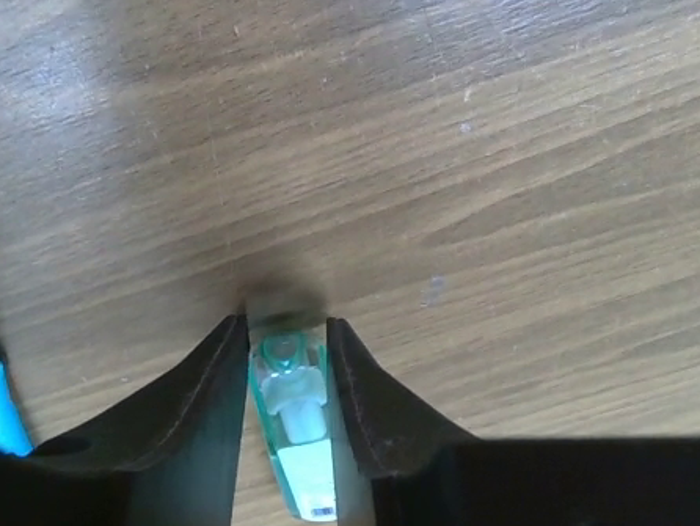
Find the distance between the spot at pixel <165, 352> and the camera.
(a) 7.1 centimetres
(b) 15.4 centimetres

(b) 15.4 centimetres

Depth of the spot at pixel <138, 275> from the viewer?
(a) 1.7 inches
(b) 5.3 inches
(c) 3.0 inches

(b) 5.3 inches

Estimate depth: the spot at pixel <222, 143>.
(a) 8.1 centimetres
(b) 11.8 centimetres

(b) 11.8 centimetres

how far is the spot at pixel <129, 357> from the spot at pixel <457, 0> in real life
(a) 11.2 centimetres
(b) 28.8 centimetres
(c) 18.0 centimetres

(a) 11.2 centimetres

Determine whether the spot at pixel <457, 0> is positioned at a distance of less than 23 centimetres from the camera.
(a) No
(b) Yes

(b) Yes

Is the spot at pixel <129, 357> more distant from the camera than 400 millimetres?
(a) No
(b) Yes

(a) No

